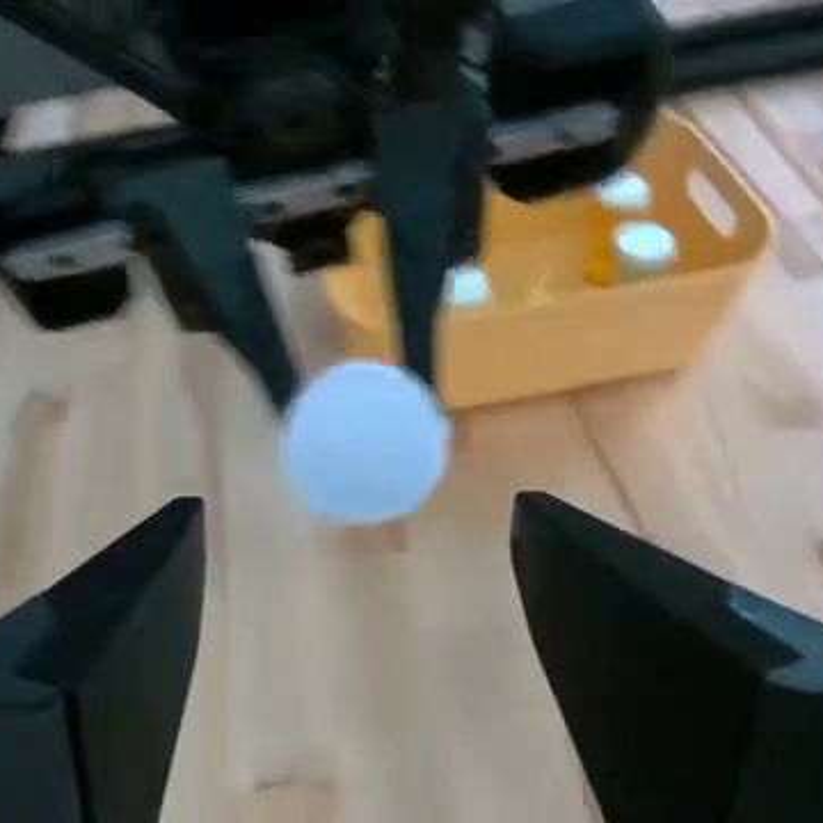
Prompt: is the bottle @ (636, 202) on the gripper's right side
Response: Yes.

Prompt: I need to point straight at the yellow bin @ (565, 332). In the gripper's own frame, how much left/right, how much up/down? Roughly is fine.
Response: 0.10 m to the right, 0.03 m down.

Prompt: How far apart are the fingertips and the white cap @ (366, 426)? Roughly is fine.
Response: 0.02 m.

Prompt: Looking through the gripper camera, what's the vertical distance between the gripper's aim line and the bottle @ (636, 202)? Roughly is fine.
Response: 0.02 m up.

